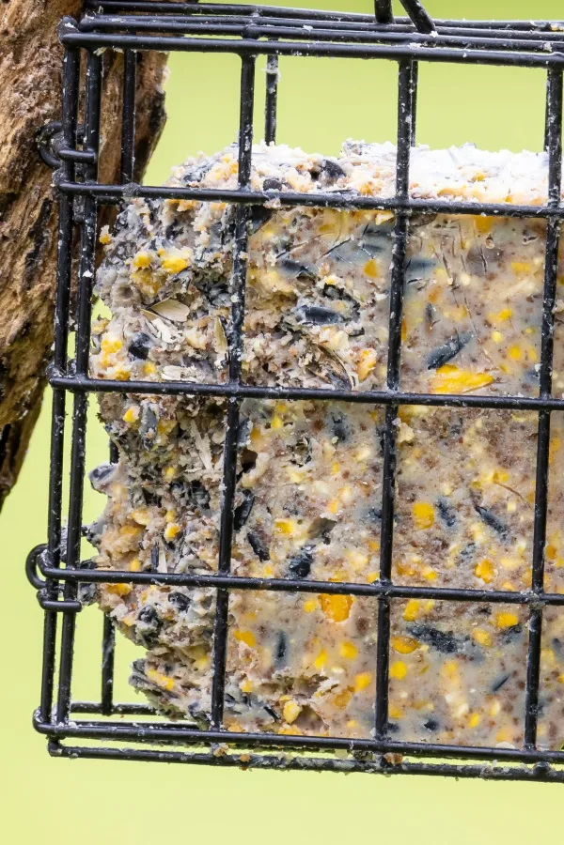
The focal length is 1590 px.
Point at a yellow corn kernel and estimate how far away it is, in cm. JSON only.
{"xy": [458, 380], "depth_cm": 27.8}
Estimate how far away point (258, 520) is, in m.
0.284
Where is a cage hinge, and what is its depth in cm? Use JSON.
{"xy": [43, 587], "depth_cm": 29.6}
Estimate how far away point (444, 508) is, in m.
0.282
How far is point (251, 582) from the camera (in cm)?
27.5
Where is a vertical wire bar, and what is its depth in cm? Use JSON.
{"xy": [394, 383], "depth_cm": 27.2}
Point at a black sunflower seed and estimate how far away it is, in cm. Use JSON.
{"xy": [435, 638], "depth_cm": 28.5}
